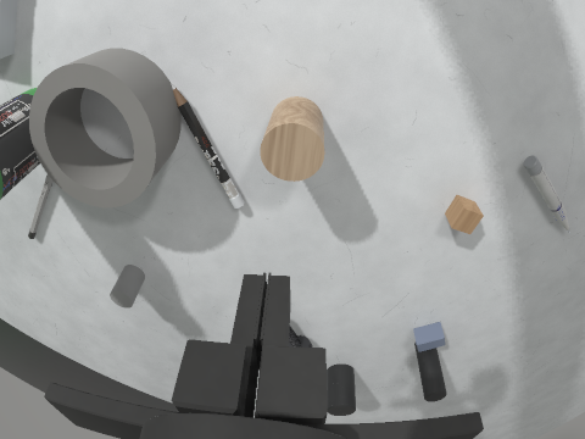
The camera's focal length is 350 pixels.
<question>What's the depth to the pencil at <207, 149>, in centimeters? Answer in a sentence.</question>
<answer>As far as I can tell, the pencil at <207, 149> is 24.3 cm from the camera.</answer>
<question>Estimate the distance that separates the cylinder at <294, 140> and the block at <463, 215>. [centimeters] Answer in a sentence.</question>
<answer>Measured in 3D, the distance from the cylinder at <294, 140> to the block at <463, 215> is 15.1 cm.</answer>
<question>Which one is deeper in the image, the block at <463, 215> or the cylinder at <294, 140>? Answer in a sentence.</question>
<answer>Of the cylinder at <294, 140> and the block at <463, 215>, the one farther from the camera is the block.</answer>
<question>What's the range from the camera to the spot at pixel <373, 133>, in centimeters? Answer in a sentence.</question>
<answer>The z-distance from the camera to the spot at pixel <373, 133> is 23.7 cm.</answer>
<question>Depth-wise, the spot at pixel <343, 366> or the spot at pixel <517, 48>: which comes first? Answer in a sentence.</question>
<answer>Between the spot at pixel <343, 366> and the spot at pixel <517, 48>, the one closer to the camera is the spot at pixel <517, 48>.</answer>
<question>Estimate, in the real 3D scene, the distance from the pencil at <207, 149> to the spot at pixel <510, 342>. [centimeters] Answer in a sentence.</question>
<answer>The real-world distance between the pencil at <207, 149> and the spot at pixel <510, 342> is approximately 44.7 cm.</answer>
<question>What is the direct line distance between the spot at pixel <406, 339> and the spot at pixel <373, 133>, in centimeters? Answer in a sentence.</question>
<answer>The distance separating the spot at pixel <406, 339> and the spot at pixel <373, 133> is roughly 26.6 cm.</answer>
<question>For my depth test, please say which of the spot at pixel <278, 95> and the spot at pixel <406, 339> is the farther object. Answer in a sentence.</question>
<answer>Of the pair the spot at pixel <278, 95> and the spot at pixel <406, 339>, the one farther out is the spot at pixel <406, 339>.</answer>
